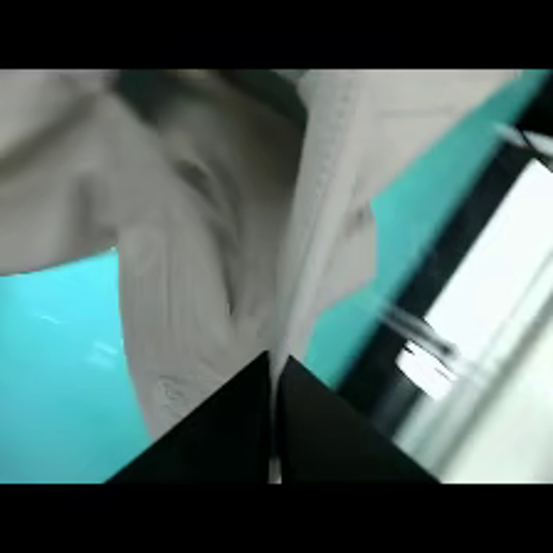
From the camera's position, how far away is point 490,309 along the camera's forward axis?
41.6cm

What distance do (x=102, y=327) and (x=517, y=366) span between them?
29.2 centimetres

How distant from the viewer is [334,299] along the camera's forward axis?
0.39 m

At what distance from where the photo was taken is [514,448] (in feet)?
1.45

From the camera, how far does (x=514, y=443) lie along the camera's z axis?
0.44m

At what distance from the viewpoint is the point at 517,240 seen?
1.336 feet

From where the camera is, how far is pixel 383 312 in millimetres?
398

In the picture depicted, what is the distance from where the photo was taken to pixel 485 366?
1.389 feet

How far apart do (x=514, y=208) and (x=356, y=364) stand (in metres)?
0.15

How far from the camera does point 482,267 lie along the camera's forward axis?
407mm

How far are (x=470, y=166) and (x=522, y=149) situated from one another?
0.125ft

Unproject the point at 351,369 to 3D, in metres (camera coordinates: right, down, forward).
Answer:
(0.064, 0.056, 0.402)

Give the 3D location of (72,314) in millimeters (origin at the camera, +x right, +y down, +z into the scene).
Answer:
(-111, 17, 355)

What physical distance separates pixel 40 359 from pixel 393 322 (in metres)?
0.23

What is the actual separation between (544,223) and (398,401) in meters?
0.16

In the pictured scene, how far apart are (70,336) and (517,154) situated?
12.18 inches

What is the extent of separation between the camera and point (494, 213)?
15.67 inches

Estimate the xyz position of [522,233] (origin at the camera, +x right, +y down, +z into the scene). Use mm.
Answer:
(181, -36, 406)
